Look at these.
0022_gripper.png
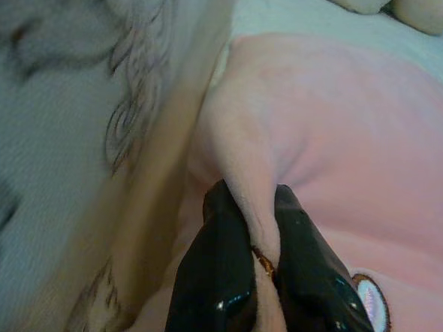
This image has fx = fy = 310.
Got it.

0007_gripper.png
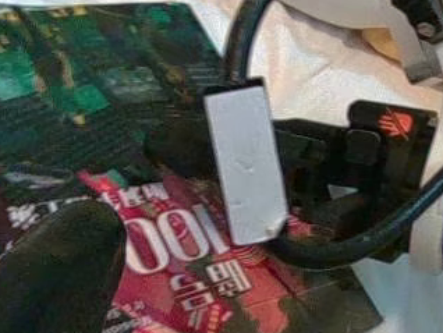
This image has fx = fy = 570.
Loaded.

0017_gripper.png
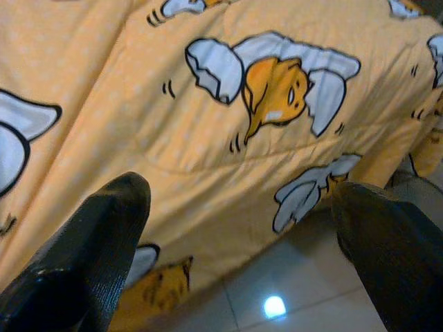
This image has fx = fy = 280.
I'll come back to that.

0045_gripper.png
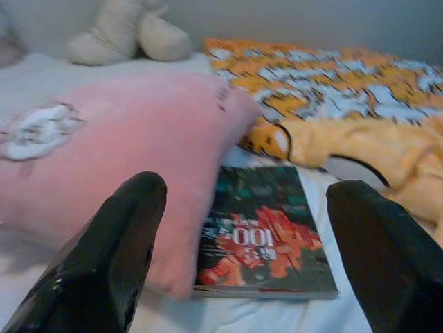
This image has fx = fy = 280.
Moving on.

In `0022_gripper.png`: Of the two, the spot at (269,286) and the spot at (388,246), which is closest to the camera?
the spot at (269,286)

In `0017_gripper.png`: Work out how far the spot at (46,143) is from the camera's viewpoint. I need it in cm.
29.0 cm

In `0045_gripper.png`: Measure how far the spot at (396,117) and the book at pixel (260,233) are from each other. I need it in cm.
45.4 cm

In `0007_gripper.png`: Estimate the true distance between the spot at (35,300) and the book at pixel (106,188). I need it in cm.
15.7 cm

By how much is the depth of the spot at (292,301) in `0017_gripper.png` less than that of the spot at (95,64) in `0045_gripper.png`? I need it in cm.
19.5 cm

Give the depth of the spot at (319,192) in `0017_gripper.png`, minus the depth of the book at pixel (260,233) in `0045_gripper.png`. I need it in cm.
30.8 cm

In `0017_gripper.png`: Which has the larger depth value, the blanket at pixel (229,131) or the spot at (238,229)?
the spot at (238,229)

